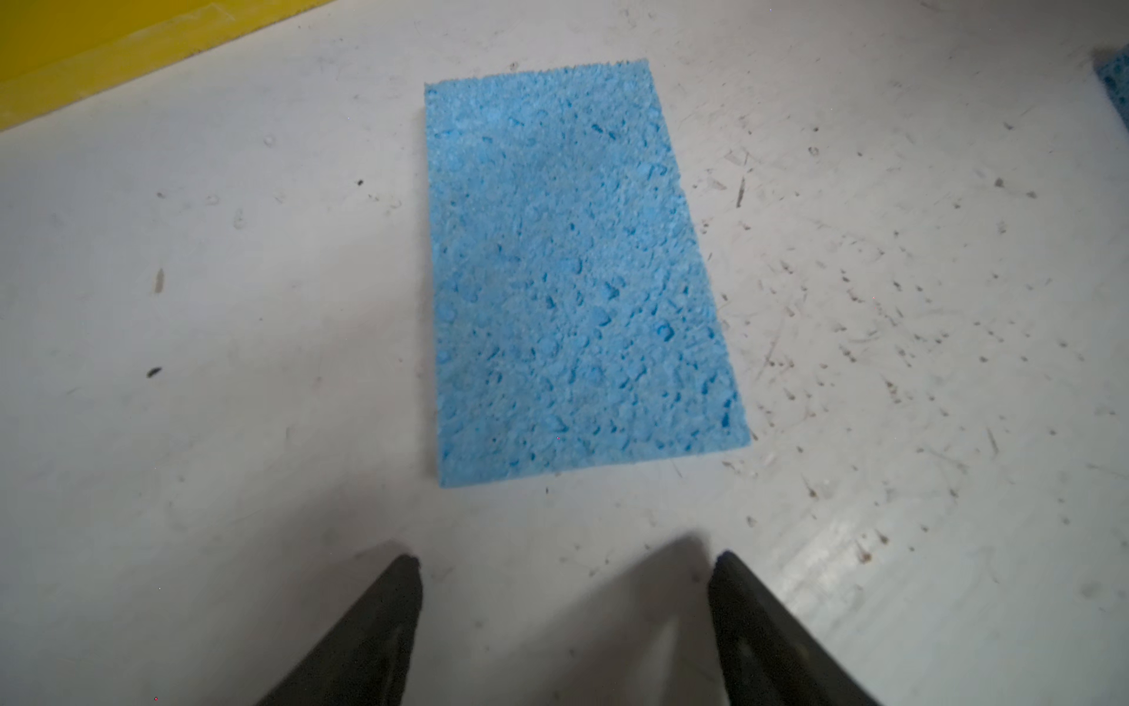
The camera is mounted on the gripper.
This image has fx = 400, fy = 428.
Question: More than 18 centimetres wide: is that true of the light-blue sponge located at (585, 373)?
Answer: No.

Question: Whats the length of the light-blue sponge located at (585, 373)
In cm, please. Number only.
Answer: 11.7

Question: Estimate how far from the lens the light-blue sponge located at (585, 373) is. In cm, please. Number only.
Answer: 10.1

